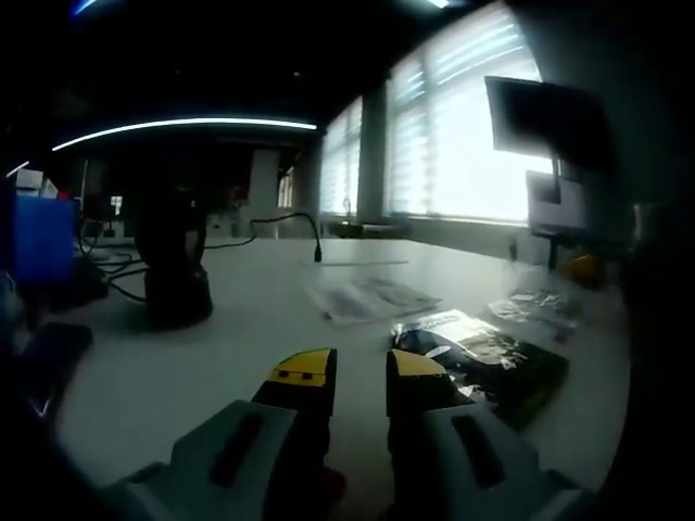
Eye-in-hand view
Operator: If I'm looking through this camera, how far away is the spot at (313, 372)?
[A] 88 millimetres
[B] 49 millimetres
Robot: [A] 88 millimetres
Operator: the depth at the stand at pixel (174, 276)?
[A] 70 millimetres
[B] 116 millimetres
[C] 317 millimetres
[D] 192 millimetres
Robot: [D] 192 millimetres
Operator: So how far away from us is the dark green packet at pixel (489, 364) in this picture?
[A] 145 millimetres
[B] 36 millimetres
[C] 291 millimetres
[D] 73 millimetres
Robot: [A] 145 millimetres
